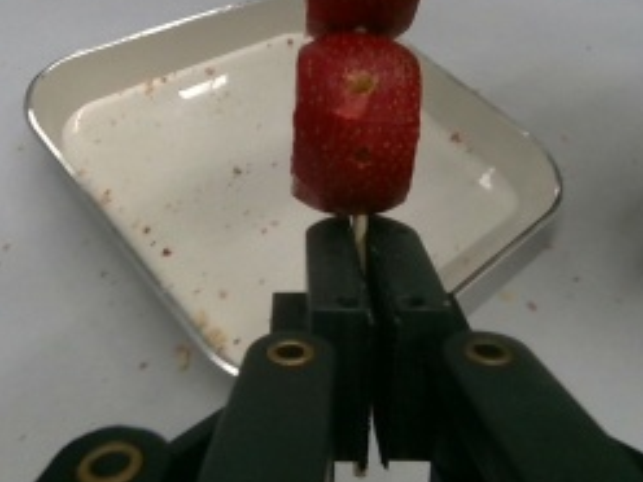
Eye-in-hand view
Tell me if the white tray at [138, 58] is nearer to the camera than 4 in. Nope.
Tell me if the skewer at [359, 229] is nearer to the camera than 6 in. Yep.
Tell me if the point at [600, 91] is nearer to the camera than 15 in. Yep.
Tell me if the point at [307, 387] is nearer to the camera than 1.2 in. Nope.
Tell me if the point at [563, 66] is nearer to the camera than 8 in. Nope.
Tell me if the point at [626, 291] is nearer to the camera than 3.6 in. Nope.
